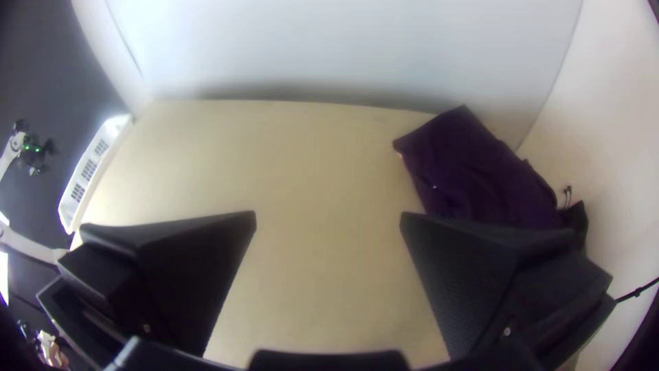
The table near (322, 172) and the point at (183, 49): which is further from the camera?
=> point at (183, 49)
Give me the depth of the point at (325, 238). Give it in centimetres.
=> 38
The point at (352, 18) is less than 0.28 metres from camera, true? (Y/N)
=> N.
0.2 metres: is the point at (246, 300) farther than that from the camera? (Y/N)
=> Y.
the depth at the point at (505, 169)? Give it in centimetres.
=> 30
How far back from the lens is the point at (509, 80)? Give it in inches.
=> 22
